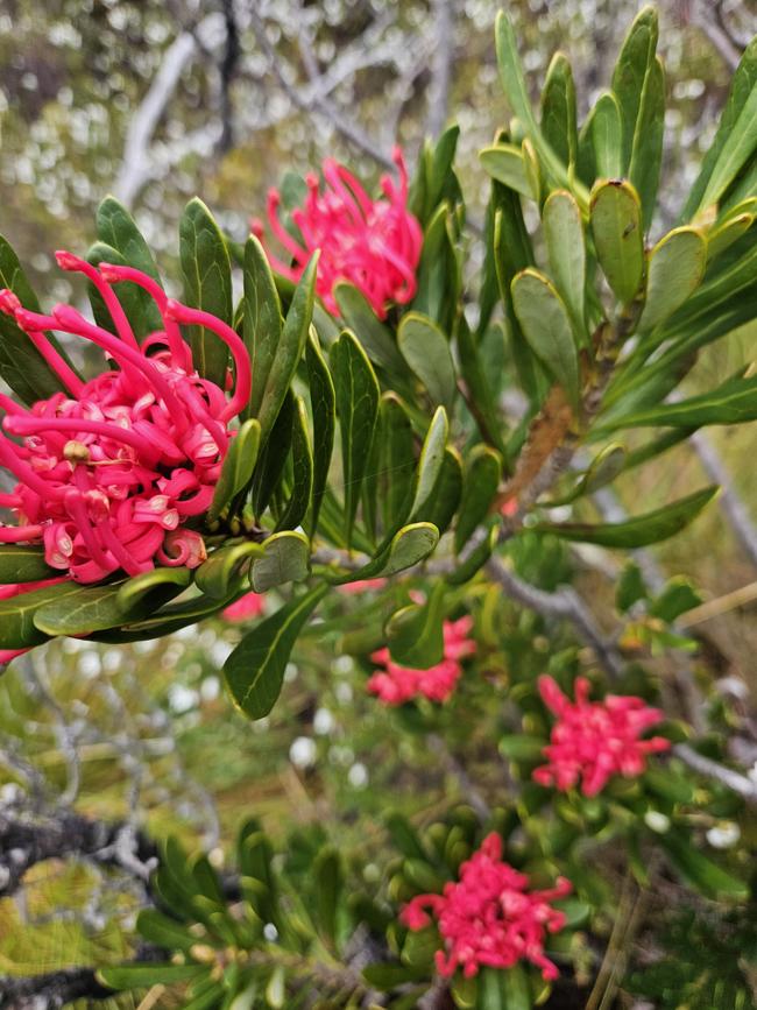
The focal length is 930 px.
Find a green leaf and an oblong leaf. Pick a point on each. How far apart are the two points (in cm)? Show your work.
Green leaf: at (354, 418), depth: about 25.0 cm
Oblong leaf: at (267, 656), depth: about 24.4 cm
Difference in the image plane: about 6.7 cm
Depth difference = 25.0 - 24.4 = 0.6 cm
Distance = sqrt(difference in the image plane^2 + depth difference^2) = sqrt(6.7^2 + 0.6^2) = 6.7 cm
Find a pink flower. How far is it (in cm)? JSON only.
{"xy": [353, 237], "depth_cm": 30.1}
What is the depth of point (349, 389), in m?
0.244
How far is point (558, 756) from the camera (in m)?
0.399
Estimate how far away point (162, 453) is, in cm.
22.2
